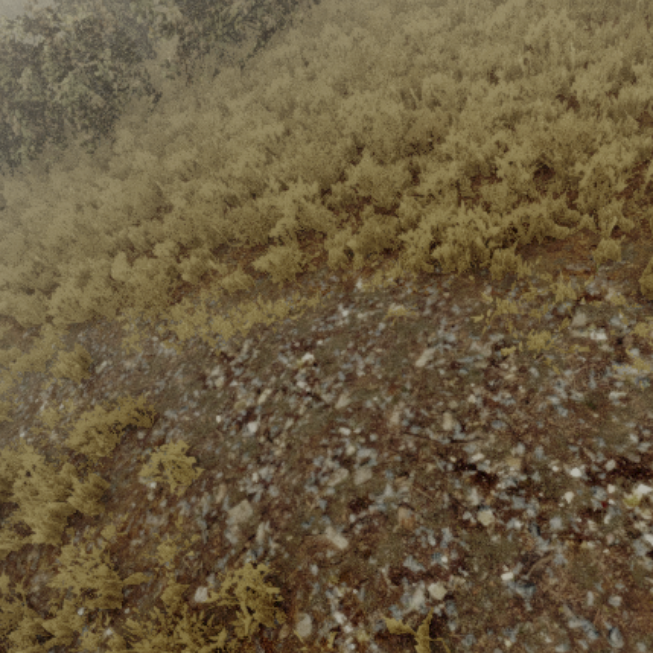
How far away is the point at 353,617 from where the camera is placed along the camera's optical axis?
3.88 metres

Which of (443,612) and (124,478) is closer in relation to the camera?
(443,612)

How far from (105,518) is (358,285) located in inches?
163

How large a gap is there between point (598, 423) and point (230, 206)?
6.64 m

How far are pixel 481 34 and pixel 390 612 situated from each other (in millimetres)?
9395

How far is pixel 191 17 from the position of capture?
11679mm

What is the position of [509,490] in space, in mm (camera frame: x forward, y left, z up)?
(4126, -1569, -1430)

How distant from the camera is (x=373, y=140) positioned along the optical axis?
774 centimetres

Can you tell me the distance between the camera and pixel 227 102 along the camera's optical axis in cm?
1010

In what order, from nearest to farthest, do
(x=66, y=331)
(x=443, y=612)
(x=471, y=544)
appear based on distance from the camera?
(x=443, y=612) < (x=471, y=544) < (x=66, y=331)

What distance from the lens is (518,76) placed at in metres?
7.89

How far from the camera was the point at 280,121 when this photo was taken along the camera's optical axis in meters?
8.84

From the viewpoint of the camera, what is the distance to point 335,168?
7.70m

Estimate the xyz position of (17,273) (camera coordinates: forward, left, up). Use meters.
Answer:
(8.91, 5.69, 0.94)

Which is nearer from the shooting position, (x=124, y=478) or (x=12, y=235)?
(x=124, y=478)

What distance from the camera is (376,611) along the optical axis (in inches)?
152

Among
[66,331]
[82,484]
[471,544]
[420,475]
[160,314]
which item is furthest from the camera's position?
[66,331]

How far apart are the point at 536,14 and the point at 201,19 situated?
7527 mm

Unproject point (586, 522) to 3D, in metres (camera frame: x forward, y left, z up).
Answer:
(3.78, -2.05, -1.56)

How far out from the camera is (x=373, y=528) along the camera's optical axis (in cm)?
430

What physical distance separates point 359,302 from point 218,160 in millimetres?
4457

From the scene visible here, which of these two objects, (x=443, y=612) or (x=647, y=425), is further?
(x=647, y=425)

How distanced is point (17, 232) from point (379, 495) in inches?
382
